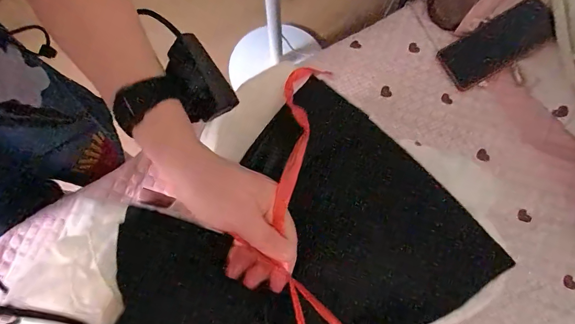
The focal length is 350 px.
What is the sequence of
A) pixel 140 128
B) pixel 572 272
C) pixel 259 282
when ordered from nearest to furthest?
1. pixel 140 128
2. pixel 259 282
3. pixel 572 272

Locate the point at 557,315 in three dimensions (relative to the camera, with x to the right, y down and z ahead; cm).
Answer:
(36.4, 20.8, 49.4)

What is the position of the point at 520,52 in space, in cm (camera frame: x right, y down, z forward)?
(35.6, -16.8, 55.3)

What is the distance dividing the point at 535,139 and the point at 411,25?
261mm

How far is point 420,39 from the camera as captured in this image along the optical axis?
0.592 m

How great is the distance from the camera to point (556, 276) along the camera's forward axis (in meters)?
0.508

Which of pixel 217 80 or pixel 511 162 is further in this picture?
pixel 511 162

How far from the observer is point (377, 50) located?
23.74 inches

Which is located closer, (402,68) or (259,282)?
(259,282)

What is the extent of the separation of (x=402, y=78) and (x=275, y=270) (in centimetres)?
42.6

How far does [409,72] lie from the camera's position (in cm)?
58.8

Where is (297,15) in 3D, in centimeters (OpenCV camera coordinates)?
(3.4, -53.0, 128.3)

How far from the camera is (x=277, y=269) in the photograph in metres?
0.284

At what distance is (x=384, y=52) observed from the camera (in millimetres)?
600

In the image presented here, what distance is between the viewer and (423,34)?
1.950 ft

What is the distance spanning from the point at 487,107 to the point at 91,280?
1.919 ft

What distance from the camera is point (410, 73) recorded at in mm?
587

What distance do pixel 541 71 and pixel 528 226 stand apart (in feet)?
0.759

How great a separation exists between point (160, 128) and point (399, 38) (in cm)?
47.7

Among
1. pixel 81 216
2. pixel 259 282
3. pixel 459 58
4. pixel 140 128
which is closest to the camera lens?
pixel 140 128

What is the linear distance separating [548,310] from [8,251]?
77.0 centimetres

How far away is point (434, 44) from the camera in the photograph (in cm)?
58.8

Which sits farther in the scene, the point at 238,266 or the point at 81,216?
the point at 81,216
